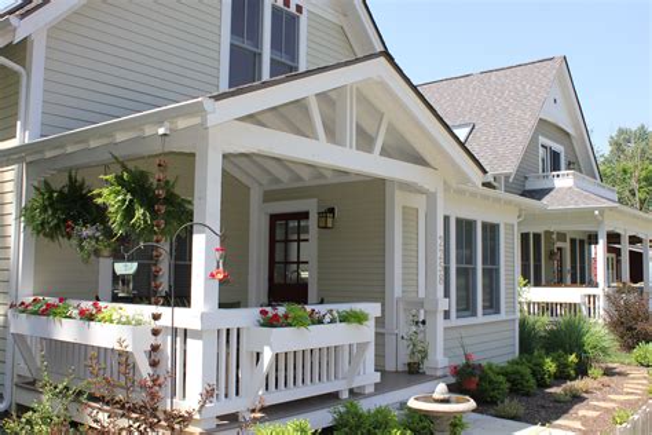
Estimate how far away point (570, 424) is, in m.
8.141
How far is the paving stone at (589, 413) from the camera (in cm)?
868.8
